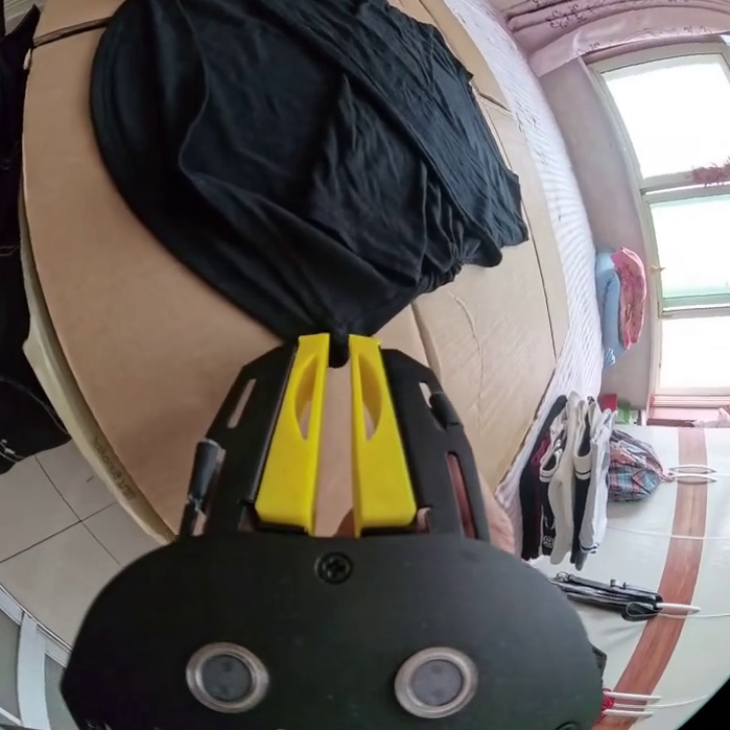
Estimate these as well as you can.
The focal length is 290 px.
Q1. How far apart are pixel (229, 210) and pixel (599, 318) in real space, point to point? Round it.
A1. About 2.61 m.

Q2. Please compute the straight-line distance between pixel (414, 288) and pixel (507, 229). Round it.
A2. roughly 0.39 m

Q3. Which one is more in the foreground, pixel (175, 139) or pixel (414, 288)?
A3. Pixel (175, 139), I think.

